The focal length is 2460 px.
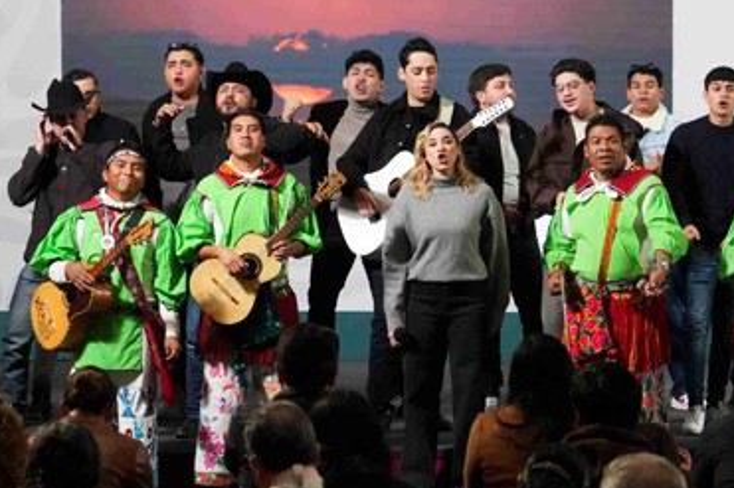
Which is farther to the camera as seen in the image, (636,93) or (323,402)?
(636,93)

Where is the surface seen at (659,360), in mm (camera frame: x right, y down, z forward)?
(1150, 459, 9627)

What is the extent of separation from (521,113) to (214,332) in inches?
182

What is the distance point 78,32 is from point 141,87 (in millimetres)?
460

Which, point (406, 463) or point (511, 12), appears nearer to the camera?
point (406, 463)

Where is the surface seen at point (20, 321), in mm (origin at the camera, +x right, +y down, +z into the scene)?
(-1583, 353, 11322)

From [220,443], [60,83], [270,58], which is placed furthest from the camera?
[270,58]

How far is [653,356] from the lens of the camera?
961 centimetres

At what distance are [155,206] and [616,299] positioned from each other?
2.02 meters

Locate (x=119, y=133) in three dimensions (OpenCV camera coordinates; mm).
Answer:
(-1114, -500, 11117)

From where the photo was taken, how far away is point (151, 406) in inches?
374

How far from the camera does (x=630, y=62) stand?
13617 mm

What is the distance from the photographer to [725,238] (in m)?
10.9

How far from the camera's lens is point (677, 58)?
13560mm

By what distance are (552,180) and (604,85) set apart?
3153 millimetres

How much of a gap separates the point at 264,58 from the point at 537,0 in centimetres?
156

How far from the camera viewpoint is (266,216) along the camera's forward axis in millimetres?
9585

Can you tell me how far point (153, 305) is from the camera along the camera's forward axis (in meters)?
9.53

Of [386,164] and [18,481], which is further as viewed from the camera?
[386,164]

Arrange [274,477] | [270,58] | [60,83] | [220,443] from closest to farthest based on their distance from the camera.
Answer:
[274,477], [220,443], [60,83], [270,58]

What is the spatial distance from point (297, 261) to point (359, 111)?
2661 mm

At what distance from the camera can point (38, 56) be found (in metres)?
13.5

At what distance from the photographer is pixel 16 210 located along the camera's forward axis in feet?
43.9
